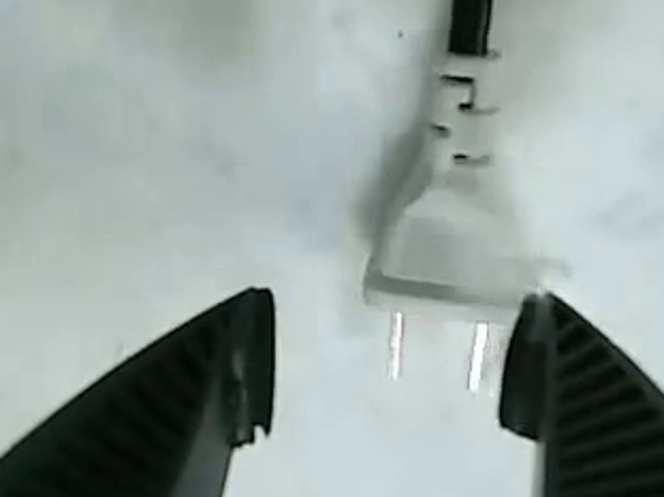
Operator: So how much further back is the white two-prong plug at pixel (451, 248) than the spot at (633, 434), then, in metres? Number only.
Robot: 0.050
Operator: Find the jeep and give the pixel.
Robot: Jeep not visible
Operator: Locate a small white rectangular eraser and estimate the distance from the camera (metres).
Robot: Small white rectangular eraser not found
